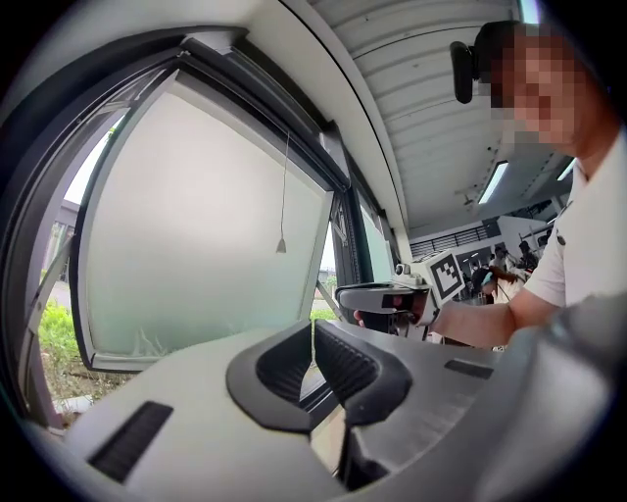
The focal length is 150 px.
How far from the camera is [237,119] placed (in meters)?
0.335

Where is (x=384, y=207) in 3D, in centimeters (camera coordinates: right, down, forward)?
(119.0, -70.0, 225.6)

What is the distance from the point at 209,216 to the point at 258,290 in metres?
0.292

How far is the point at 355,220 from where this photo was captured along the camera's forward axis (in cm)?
66.9

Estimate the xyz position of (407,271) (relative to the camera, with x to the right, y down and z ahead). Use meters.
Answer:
(0.159, 0.036, 0.224)

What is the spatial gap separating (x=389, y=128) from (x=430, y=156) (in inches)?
31.43

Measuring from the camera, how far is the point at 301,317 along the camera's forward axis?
676 millimetres

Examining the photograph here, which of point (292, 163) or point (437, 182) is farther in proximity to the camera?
point (437, 182)

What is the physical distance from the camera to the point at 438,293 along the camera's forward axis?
6.32 inches

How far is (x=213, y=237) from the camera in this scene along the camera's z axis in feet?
1.205

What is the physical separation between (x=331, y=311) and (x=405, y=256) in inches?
111.61

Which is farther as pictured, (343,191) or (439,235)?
(439,235)

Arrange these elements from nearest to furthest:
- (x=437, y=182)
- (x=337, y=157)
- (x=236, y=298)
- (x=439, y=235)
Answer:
(x=236, y=298) < (x=337, y=157) < (x=437, y=182) < (x=439, y=235)

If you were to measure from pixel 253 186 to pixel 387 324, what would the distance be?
51.1cm

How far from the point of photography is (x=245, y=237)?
17.53 inches

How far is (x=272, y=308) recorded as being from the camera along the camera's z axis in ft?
1.810

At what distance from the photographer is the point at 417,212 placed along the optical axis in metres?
2.794

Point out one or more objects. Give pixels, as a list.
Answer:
- slatted ceiling (411, 60)
- strip light (492, 181)
